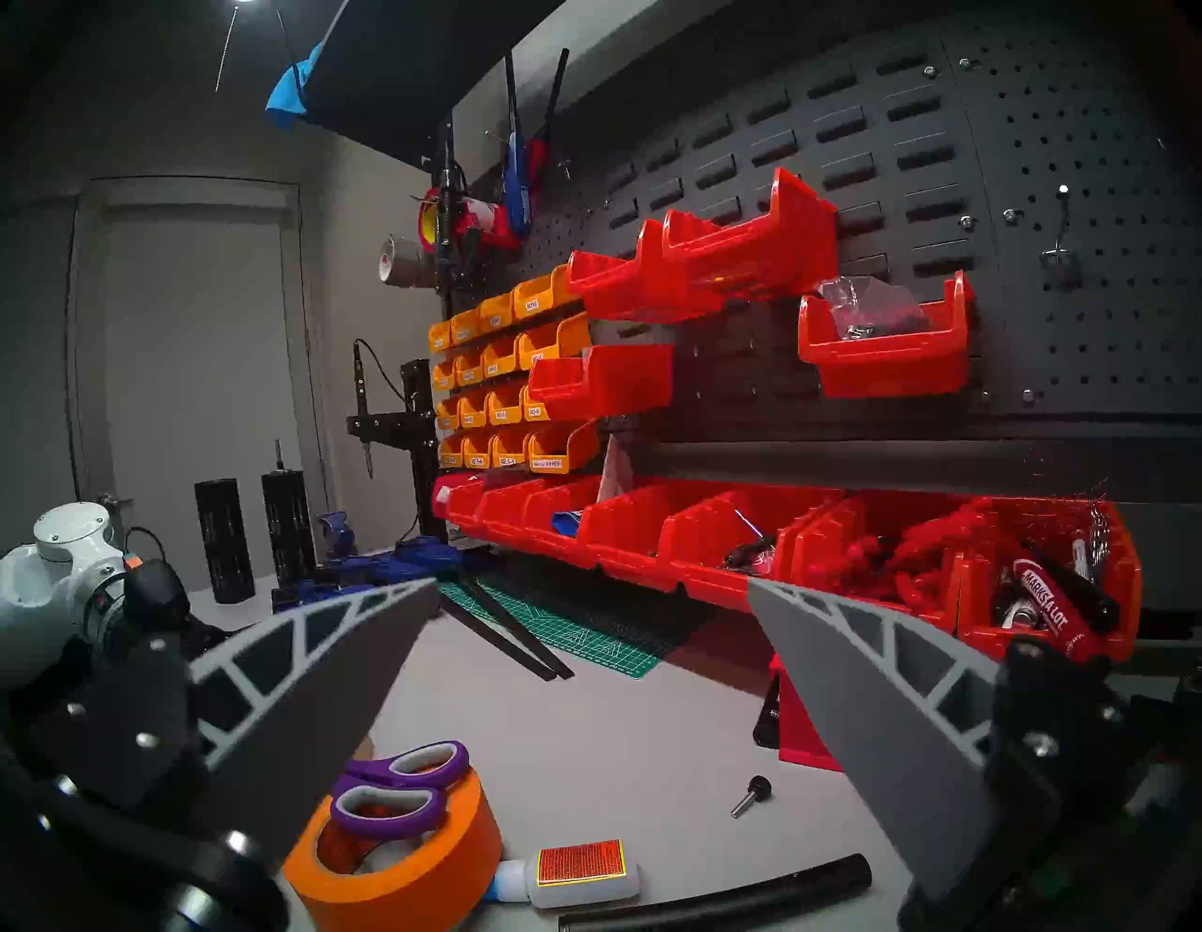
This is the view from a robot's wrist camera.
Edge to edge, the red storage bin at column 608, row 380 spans 2.9 inches.
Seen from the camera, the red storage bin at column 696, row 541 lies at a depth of 15.8 inches.
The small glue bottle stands 1.0 inches high.
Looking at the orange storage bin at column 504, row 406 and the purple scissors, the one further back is the orange storage bin.
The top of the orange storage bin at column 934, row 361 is 12.0 inches above the table.
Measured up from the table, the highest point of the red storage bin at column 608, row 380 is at 12.2 inches.
